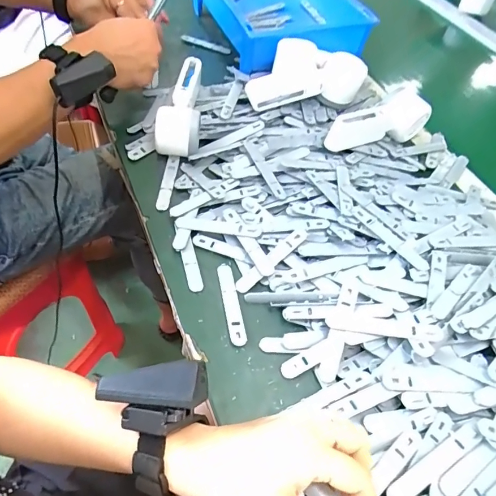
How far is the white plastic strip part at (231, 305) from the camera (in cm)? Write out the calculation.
Endpoints: (223, 263), (240, 347)
Real span ≈ 8.5 cm
Apparent span = √((240 - 223)² + (347 - 263)²) = 86 px
Focal length ≈ 410 px
Depth = focal length · real span / apparent span = 410 · 8.5 / 86 = 40.5 cm
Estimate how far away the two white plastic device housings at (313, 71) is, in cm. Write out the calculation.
Endpoints: (246, 83), (366, 78)
Real span ≈ 17.2 cm
Apparent span = √((366 - 246)² + (83 - 78)²) = 120 px
Depth = focal length · real span / apparent span = 410 · 17.2 / 120 = 58.8 cm
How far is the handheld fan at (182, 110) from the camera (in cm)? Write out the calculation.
Endpoints: (187, 57), (181, 157)
Real span ≈ 13.4 cm
Apparent span = √((187 - 181)² + (157 - 57)²) = 100 px
Depth = focal length · real span / apparent span = 410 · 13.4 / 100 = 54.9 cm
